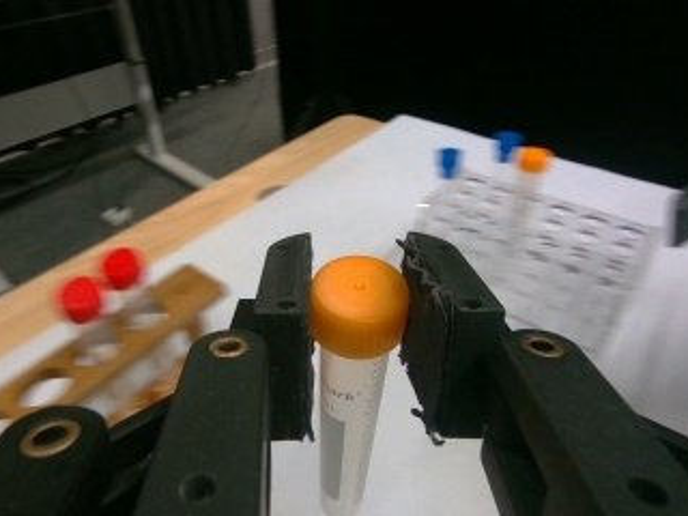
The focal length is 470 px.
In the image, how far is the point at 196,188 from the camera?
1627mm

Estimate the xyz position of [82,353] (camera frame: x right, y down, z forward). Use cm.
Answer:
(-12.9, 4.7, 22.1)

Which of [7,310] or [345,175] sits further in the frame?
[345,175]

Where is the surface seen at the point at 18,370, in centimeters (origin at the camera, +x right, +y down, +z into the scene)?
(-23.5, 8.2, 31.9)

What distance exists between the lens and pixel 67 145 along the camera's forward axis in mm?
1894

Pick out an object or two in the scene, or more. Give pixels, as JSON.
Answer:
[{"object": "clear plastic tube", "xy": [353, 428]}]

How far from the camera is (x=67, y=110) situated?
147.4cm

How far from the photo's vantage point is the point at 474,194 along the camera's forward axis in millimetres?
385

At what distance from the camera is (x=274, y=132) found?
6.686 ft

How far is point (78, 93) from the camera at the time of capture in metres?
1.474

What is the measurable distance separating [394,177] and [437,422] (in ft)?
1.569

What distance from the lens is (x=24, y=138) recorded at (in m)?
1.422

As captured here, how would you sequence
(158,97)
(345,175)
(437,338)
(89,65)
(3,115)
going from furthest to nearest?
(158,97) → (89,65) → (3,115) → (345,175) → (437,338)

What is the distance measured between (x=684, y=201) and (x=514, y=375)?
7.68 inches

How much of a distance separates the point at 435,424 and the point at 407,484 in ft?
0.704

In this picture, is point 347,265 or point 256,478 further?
point 347,265

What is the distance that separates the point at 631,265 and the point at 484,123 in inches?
36.09

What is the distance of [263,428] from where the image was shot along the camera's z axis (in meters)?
0.055
